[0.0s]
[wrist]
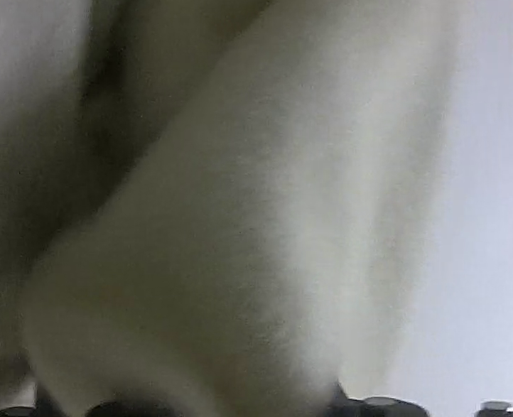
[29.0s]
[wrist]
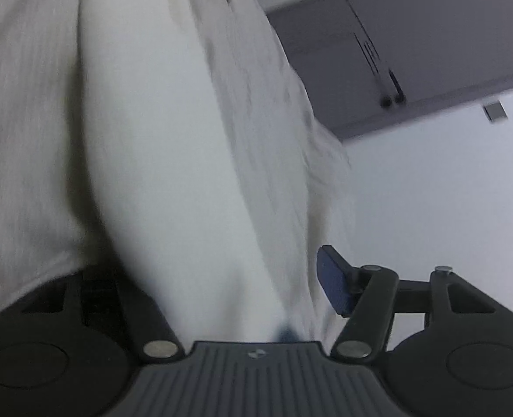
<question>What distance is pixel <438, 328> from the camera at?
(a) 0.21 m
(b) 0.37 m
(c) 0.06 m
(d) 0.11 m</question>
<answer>c</answer>
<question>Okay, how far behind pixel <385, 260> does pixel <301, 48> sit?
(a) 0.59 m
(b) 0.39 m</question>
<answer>b</answer>
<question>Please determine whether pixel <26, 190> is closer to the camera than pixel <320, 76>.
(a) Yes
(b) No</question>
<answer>a</answer>
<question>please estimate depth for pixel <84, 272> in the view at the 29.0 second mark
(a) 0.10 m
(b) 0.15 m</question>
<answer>a</answer>
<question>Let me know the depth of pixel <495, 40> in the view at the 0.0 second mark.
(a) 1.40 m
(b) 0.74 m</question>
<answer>a</answer>
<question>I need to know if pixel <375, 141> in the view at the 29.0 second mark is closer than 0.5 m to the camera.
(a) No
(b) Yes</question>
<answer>a</answer>
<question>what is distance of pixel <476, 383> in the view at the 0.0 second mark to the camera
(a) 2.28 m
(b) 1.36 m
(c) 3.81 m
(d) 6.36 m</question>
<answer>b</answer>
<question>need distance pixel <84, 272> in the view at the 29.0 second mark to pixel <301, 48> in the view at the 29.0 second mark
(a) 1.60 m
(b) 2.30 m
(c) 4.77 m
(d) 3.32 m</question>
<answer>a</answer>
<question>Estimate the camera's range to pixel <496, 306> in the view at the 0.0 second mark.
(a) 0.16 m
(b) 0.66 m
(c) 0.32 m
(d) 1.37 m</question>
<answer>d</answer>
